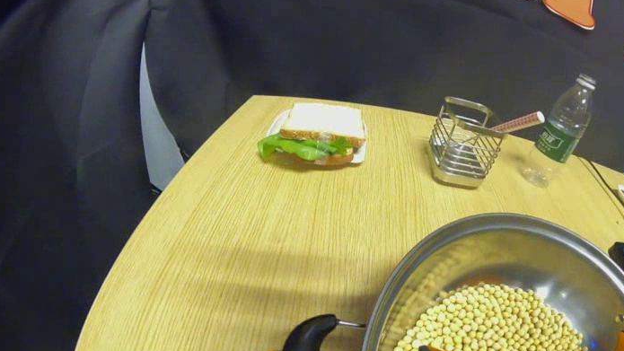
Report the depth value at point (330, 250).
About 235 mm
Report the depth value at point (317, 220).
About 267 mm
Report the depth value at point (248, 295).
About 194 mm
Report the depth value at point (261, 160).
About 355 mm
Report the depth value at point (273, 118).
About 467 mm
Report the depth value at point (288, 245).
About 239 mm
